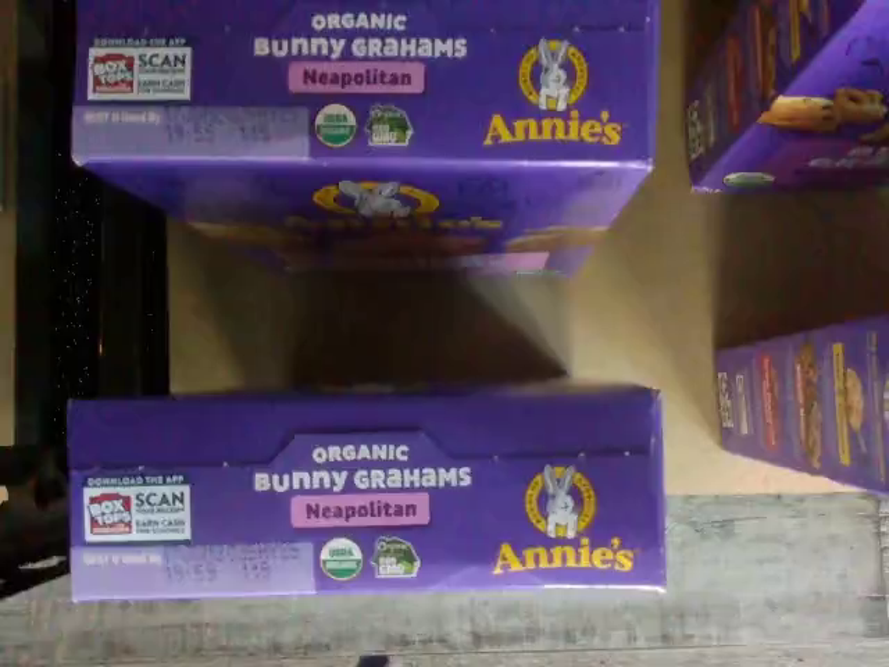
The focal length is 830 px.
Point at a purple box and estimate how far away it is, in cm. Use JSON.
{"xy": [217, 496], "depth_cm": 19.1}
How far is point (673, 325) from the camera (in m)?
0.39
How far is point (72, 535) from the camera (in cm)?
19.3
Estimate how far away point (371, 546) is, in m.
0.19
